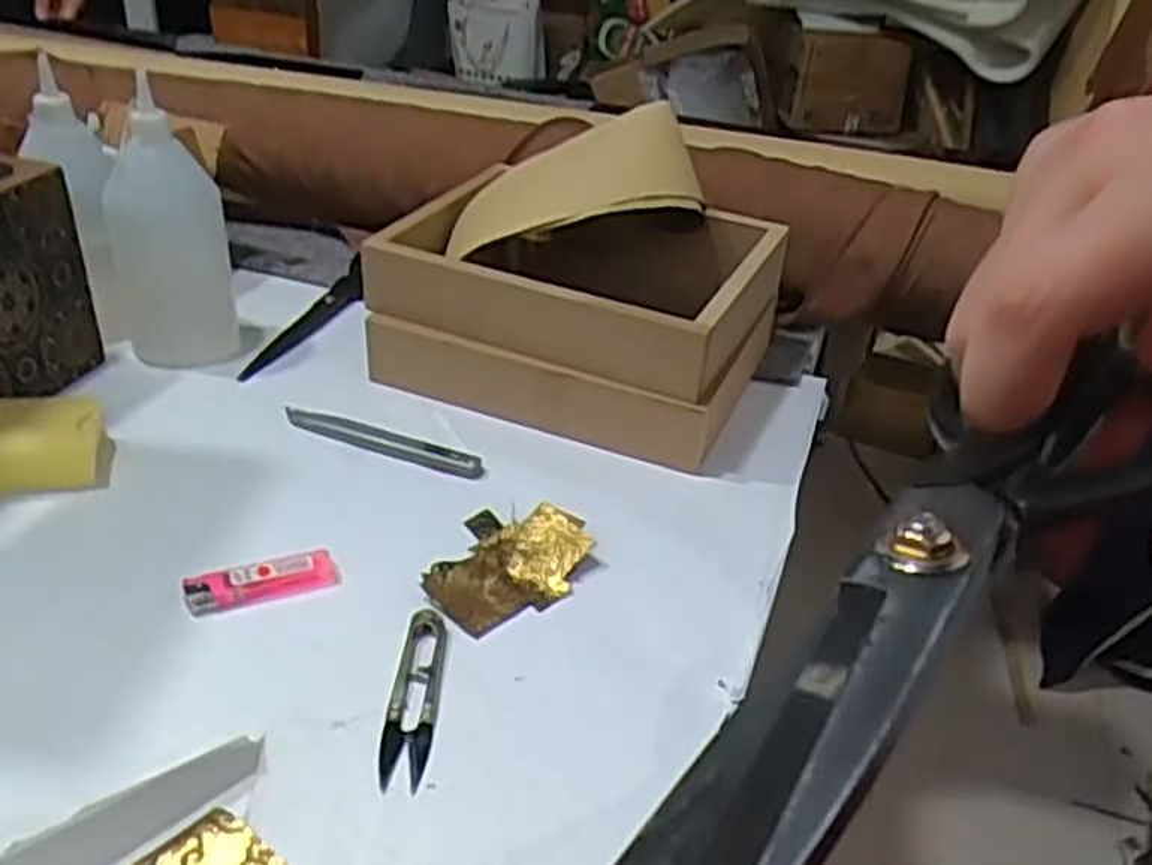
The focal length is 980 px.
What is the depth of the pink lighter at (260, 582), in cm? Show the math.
Opposite edges: (183, 600), (336, 565)
Actual size across the line of sight ≈ 8.3 cm
Size in the image = √((336 - 183)² + (600 - 565)²) = 157 px
Depth = focal length × actual size / size in the image = 980 × 8.3 / 157 = 51.8 cm
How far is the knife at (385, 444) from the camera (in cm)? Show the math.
Opposite edges: (286, 414), (485, 471)
Actual size across the line of sight ≈ 13.5 cm
Size in the image = √((485 - 286)² + (471 - 414)²) = 207 px
Depth = focal length × actual size / size in the image = 980 × 13.5 / 207 = 63.9 cm
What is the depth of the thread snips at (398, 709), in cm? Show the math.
Opposite edges: (422, 608), (385, 791)
Actual size across the line of sight ≈ 8.9 cm
Size in the image = √((422 - 385)² + (791 - 608)²) = 187 px
Depth = focal length × actual size / size in the image = 980 × 8.9 / 187 = 46.6 cm
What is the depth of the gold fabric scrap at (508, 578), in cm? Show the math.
Opposite edges: (433, 603), (585, 522)
Actual size across the line of sight ≈ 9.6 cm
Size in the image = √((585 - 433)² + (603 - 522)²) = 172 px
Depth = focal length × actual size / size in the image = 980 × 9.6 / 172 = 54.7 cm
